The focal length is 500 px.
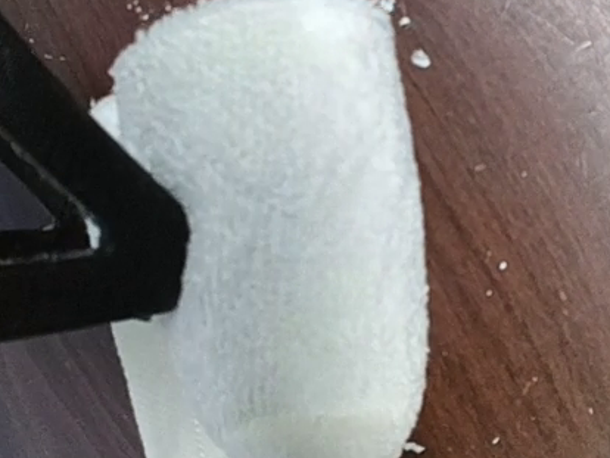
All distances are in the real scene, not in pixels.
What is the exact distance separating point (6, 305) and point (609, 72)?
114 mm

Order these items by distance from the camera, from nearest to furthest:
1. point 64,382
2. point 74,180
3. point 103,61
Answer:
point 74,180 → point 103,61 → point 64,382

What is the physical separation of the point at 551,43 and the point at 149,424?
0.145 m

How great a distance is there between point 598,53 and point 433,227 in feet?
0.169

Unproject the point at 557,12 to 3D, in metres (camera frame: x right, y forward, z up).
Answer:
(0.053, 0.088, 0.045)

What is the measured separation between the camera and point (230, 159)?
0.293 ft

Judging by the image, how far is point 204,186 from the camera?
0.090 meters

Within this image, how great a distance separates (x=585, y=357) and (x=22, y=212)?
0.168 metres

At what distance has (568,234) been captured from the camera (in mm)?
92

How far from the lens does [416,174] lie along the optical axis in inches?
3.91

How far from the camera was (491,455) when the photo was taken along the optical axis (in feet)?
0.336

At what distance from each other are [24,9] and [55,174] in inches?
4.83

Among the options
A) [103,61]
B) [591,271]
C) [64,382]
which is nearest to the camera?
[591,271]

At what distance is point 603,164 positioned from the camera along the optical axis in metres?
0.088

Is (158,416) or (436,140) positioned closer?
(436,140)

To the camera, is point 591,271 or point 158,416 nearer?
point 591,271

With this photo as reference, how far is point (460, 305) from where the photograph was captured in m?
0.102

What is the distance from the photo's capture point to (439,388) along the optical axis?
0.105 meters

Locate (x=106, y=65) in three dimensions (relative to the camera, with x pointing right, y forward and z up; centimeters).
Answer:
(-5.7, 12.9, 4.6)

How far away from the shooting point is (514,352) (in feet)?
0.324

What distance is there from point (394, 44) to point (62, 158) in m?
0.072

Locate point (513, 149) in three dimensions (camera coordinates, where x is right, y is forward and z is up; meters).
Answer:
(0.043, 0.095, 0.016)

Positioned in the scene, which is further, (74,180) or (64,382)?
(64,382)
